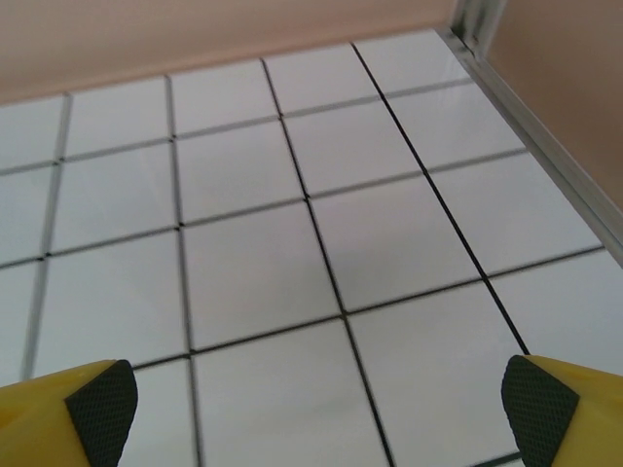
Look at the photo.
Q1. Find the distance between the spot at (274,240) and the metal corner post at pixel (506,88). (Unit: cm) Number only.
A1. 28.3

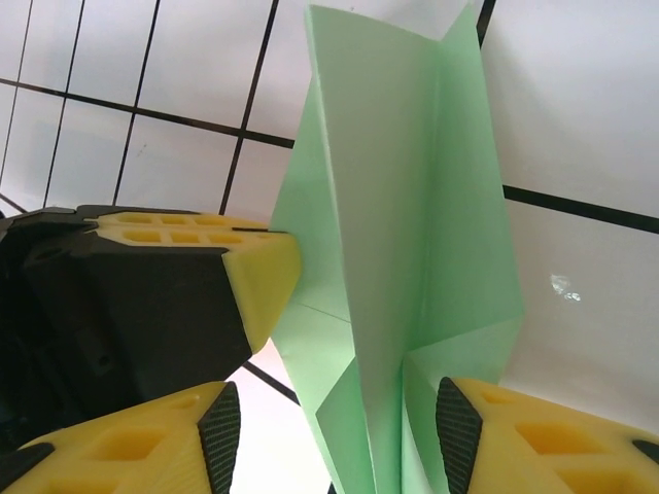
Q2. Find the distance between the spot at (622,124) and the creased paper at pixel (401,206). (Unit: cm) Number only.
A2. 6.4

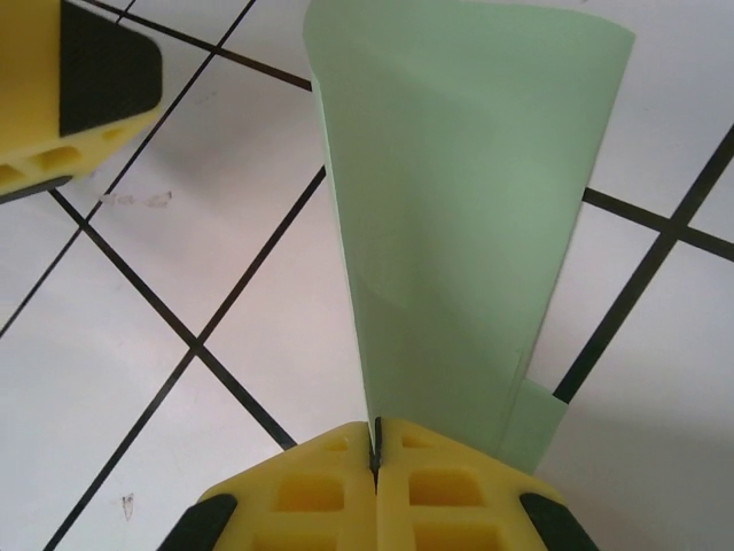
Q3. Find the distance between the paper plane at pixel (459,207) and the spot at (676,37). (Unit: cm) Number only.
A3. 7.3

